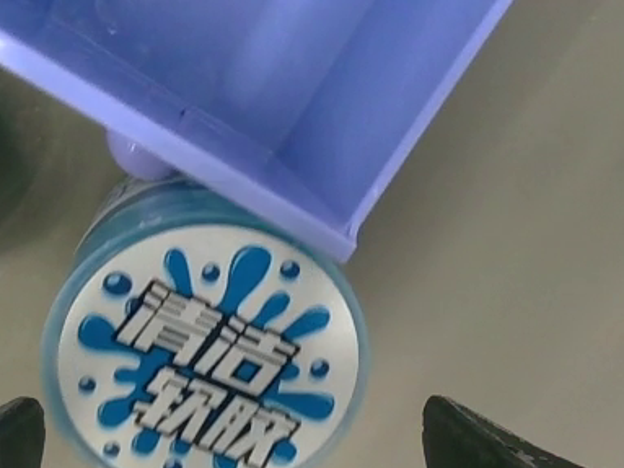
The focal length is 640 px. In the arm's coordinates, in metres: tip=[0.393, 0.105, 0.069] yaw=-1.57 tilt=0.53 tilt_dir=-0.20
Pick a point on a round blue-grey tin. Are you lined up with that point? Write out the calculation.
Round blue-grey tin: at (202, 356)
Spot straight below the gripper: (231, 411)
Error right in the image ~ -0.007 m
Error up in the image ~ 0.023 m
Image right, in the arm's axes = (cos(yaw), sin(yaw)) = (cos(-1.57), sin(-1.57)) = (0.001, -1.000)
Image up, in the arm's axes = (-sin(yaw), cos(yaw)) = (1.000, 0.001)
Move = error right * image right + error up * image up = -0.007 * (0.001, -1.000) + 0.023 * (1.000, 0.001) = (0.023, 0.007) m
Target = tip + move = (0.393, 0.105) + (0.023, 0.007) = (0.416, 0.112) m
Distance to move = sqrt(0.023**2 + 0.007**2) = 0.024 m
Lined up (within 0.02 m)? 0.024 >= 0.02, so no
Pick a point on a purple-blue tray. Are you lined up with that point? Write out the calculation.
Purple-blue tray: at (248, 43)
Spot straight below the gripper: (231, 411)
Error right in the image ~ 0.009 m
Error up in the image ~ 0.082 m
Image right, in the arm's axes = (cos(yaw), sin(yaw)) = (cos(-1.57), sin(-1.57)) = (0.001, -1.000)
Image up, in the arm's axes = (-sin(yaw), cos(yaw)) = (1.000, 0.001)
Move = error right * image right + error up * image up = 0.009 * (0.001, -1.000) + 0.082 * (1.000, 0.001) = (0.082, -0.009) m
Target = tip + move = (0.393, 0.105) + (0.082, -0.009) = (0.475, 0.096) m
Distance to move = sqrt(0.082**2 + (-0.009)**2) = 0.082 m
Lined up (within 0.02 m)? 0.082 >= 0.02, so no
